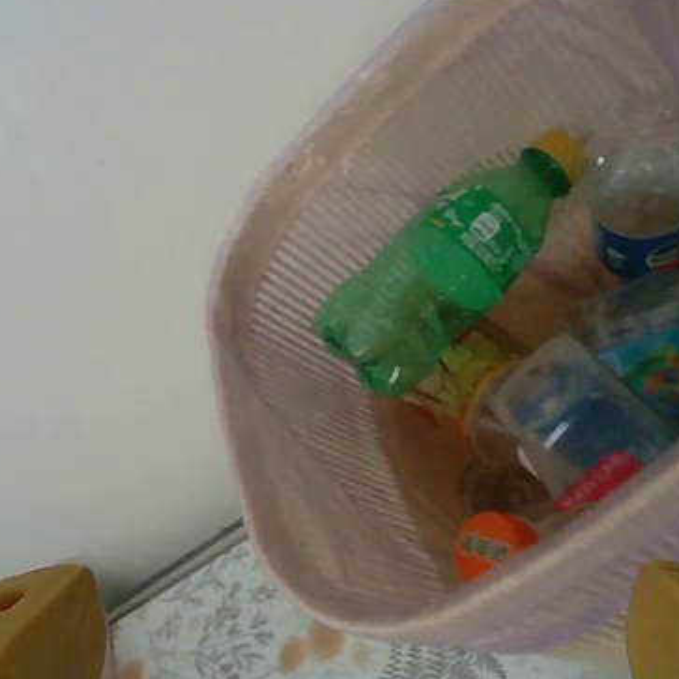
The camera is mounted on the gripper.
Operator check: the beige-pink bin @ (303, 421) left or right of TCP?
left
Operator question: is the green bottle to the gripper's left in this view? Return a boolean.
false
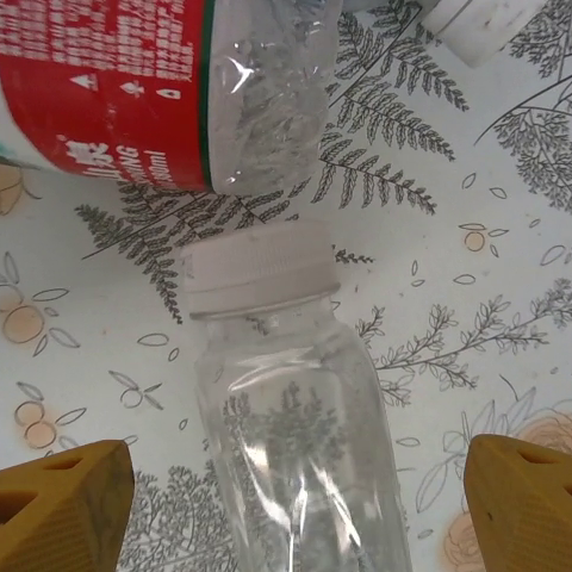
Operator check: the red-labelled bottle @ (104, 95) left or right of TCP?
left
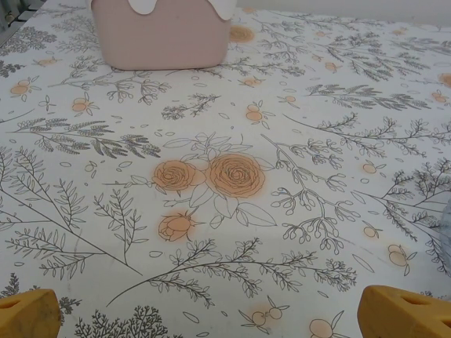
Operator check: the box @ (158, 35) left or right of TCP?
left
